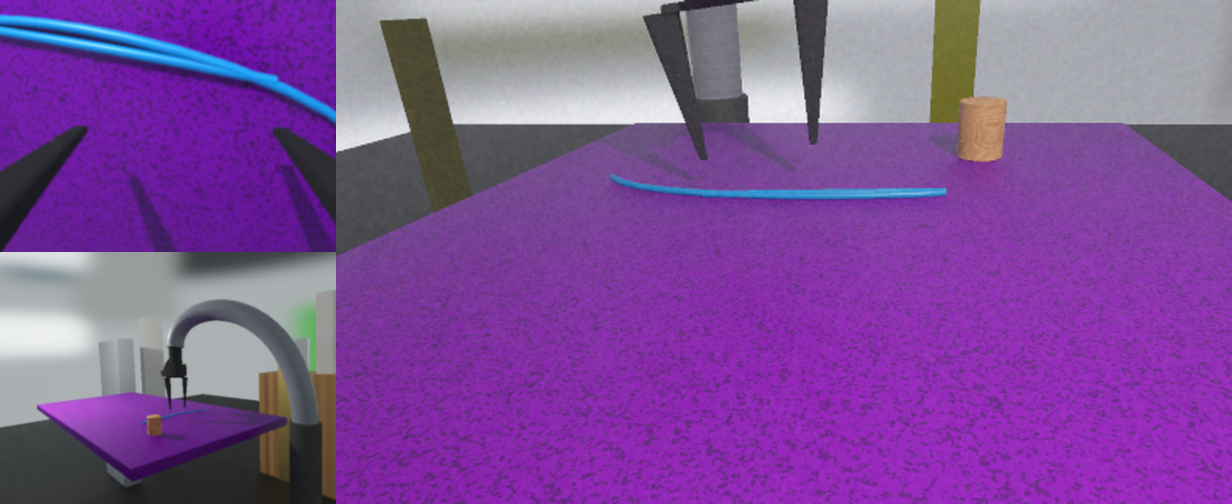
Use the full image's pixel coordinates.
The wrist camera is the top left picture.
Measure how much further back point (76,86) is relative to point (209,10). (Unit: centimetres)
It's 2.8 cm farther away.

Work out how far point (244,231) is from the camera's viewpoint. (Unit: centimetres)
Estimated at 20.4 cm.

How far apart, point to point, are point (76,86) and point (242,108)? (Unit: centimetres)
Estimated: 10.0 cm.

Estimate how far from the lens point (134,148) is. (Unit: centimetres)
It's 18.6 cm away.

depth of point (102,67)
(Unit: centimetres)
About 16.7 cm from the camera.

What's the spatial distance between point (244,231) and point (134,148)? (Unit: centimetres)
The distance is about 10.1 cm.

